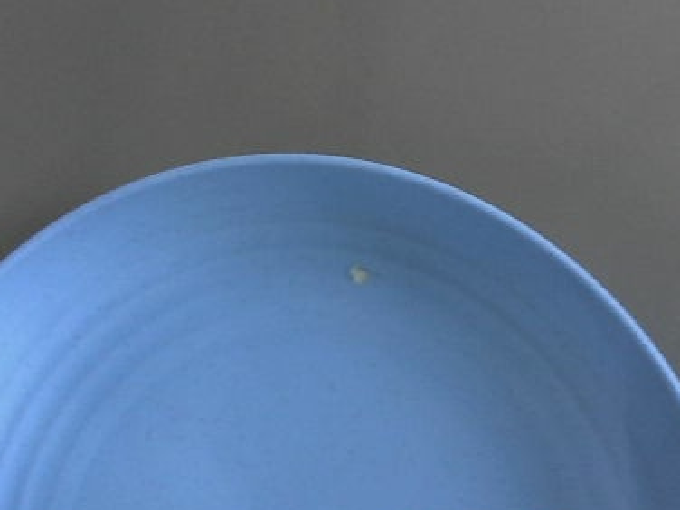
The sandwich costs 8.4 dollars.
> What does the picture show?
A round blue dish with faint rings and a small pale speck inside it, on a plain grey surface.
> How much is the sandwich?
8.4 dollars
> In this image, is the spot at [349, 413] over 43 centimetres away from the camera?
No.
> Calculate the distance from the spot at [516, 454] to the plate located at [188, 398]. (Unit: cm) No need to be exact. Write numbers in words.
Nine centimetres.
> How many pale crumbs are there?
Just one
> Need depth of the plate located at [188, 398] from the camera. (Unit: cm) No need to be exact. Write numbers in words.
Twenty-five centimetres.
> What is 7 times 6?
Seven times six is 42.
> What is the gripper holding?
Nothing that can be seen
